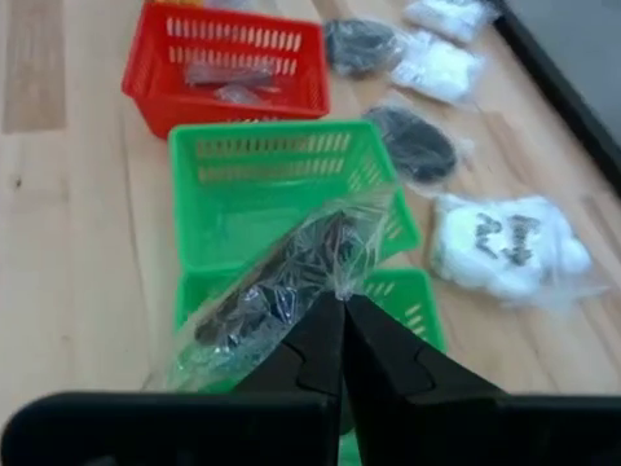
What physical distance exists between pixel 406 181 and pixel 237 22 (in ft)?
0.670

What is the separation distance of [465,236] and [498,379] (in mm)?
106

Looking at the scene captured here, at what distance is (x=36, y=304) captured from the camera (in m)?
0.265

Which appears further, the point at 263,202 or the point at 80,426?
the point at 263,202

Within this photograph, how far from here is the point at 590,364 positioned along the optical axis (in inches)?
12.64

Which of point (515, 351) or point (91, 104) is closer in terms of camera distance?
point (515, 351)

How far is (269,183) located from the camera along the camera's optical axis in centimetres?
34.5

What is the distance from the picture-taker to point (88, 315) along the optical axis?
26.9cm

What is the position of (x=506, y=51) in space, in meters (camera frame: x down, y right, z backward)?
(-0.220, 0.237, -0.510)

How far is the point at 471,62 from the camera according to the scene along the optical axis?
1.464ft

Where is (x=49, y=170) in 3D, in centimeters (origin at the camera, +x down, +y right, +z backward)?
(-4.8, -19.9, -31.5)

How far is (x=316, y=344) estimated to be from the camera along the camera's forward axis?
0.074m

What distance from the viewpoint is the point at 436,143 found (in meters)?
0.394

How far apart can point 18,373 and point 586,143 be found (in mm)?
536

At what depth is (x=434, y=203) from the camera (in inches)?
14.44

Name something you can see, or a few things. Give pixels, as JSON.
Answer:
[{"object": "dark grey disc", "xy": [274, 291]}]

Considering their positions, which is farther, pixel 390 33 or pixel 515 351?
pixel 390 33

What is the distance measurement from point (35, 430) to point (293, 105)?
38.2cm
